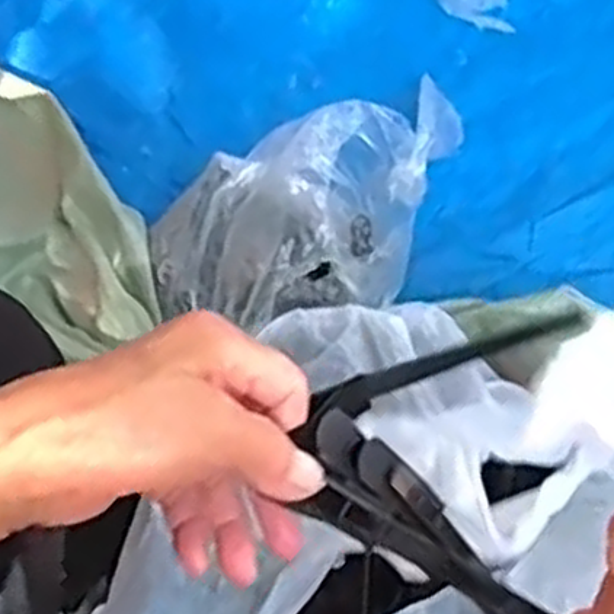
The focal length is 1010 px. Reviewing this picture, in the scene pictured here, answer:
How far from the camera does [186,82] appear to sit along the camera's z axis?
1.011 m

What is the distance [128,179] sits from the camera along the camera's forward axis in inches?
37.30

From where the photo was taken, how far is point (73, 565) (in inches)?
29.13

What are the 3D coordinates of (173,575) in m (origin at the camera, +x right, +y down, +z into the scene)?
(-0.075, 0.151, 0.589)

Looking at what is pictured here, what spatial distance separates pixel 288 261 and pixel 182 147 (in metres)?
0.315

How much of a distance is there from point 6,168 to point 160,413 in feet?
2.244

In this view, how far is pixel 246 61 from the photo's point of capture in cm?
102.8

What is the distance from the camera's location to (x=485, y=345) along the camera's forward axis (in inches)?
16.40

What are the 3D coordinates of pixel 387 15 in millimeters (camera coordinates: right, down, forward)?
(85, -308, 1045)

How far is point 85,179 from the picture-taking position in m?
0.873

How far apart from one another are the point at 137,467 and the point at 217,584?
27.3 centimetres

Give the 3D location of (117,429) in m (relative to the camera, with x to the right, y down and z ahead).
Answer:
(-0.059, 0.038, 0.320)

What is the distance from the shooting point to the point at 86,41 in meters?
1.039

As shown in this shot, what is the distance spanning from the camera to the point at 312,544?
0.565m

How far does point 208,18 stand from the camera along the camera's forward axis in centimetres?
105.7
